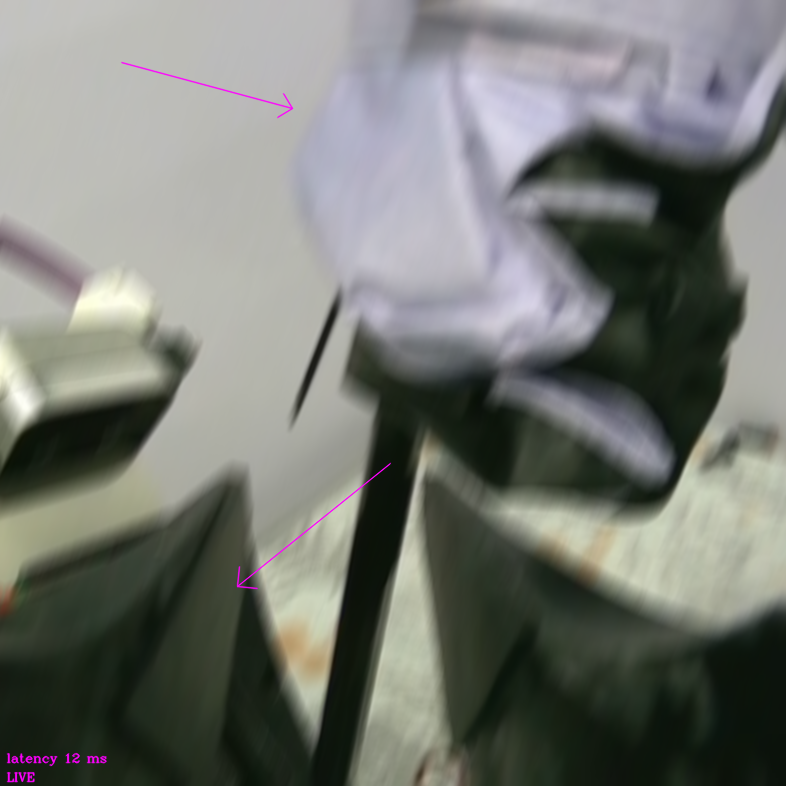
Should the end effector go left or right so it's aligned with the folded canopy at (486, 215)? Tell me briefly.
Hmm, right.
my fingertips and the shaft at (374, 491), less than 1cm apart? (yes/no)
No
